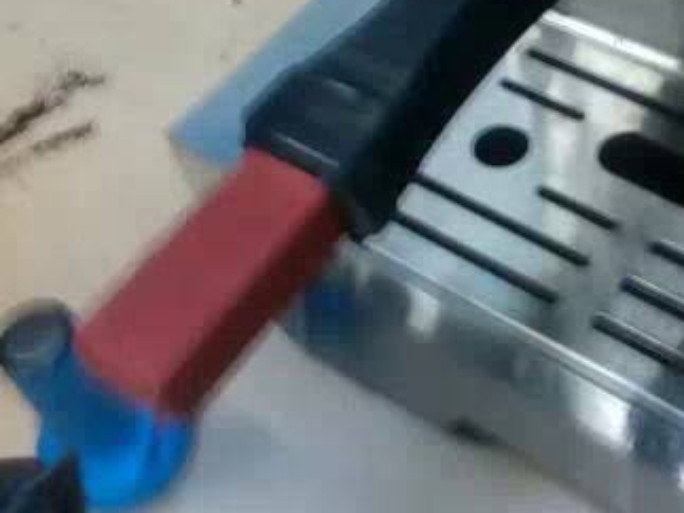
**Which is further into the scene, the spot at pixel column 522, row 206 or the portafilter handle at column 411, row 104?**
The spot at pixel column 522, row 206

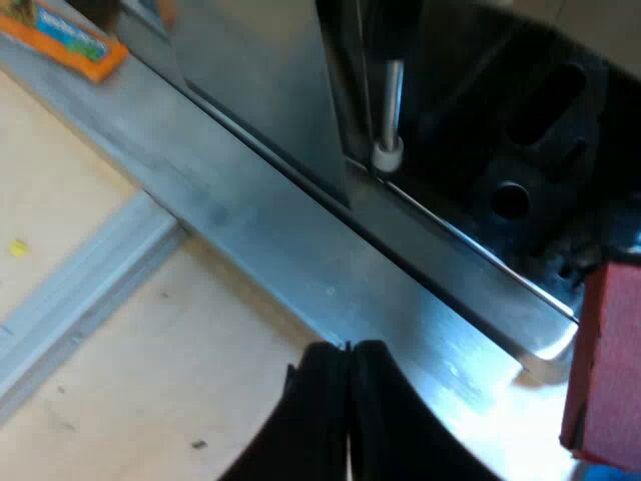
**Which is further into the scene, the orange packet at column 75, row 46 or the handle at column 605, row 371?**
The orange packet

